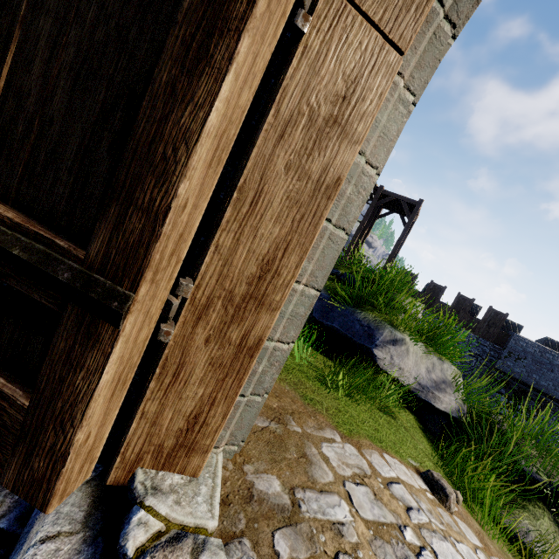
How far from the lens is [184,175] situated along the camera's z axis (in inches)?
32.9

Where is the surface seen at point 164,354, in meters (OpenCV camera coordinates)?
(-0.48, 0.31, 1.18)

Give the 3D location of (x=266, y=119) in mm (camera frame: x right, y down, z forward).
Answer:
(-48, -601, 1049)

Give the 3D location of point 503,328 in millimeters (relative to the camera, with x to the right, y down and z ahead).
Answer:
(17459, 3846, 21781)

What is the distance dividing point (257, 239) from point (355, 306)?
12.3ft

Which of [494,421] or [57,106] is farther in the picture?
[494,421]

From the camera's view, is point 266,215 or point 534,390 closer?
point 266,215

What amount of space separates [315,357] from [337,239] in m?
2.76

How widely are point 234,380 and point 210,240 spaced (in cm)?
67

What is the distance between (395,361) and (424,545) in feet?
8.41

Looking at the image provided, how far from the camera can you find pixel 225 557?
1213 mm

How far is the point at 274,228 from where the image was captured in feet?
3.86

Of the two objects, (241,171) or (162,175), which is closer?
(162,175)

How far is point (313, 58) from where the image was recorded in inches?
40.9

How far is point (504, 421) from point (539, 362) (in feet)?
62.2

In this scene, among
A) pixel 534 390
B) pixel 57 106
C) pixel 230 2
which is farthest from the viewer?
pixel 534 390

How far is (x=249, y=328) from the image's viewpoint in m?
1.27

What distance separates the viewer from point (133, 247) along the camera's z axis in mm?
876

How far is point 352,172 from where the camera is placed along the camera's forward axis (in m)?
1.41

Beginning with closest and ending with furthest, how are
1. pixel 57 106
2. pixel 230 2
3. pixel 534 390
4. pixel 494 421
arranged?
pixel 230 2
pixel 57 106
pixel 494 421
pixel 534 390

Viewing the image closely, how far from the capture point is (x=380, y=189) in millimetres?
20844

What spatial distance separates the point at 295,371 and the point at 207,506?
1.97m

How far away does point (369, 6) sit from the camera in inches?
41.0
